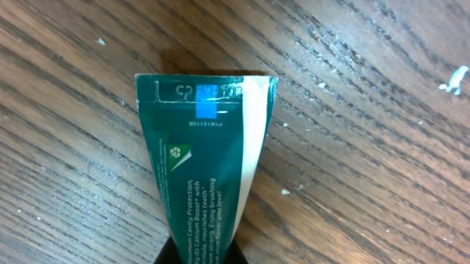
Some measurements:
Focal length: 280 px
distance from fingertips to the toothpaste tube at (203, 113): 5.1 cm
